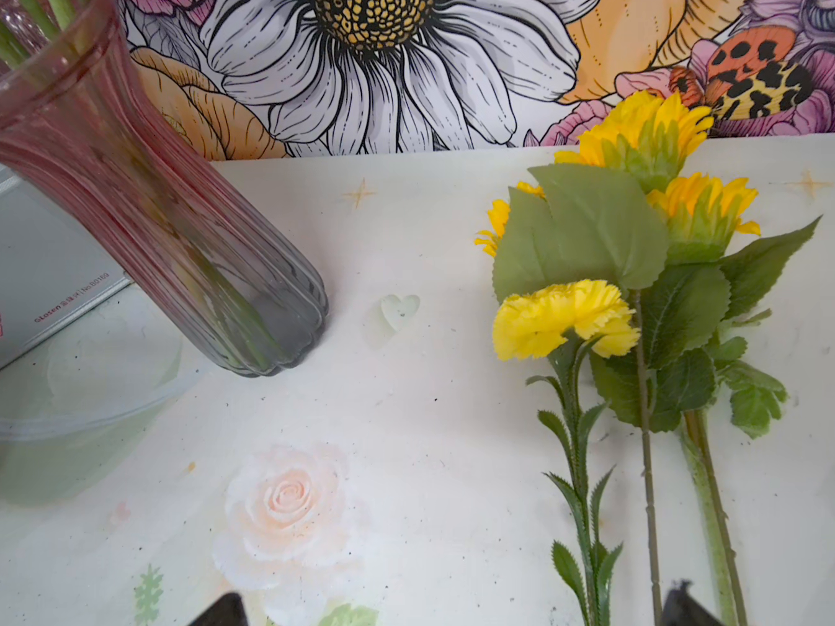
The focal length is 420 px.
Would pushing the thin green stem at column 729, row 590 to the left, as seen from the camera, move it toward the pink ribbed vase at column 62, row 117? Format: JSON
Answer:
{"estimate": "yes"}
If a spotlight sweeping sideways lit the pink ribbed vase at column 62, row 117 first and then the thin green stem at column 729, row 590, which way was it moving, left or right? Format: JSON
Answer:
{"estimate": "right"}
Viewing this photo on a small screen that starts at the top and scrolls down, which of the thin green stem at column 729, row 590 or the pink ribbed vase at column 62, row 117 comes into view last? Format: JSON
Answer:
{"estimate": "the thin green stem"}
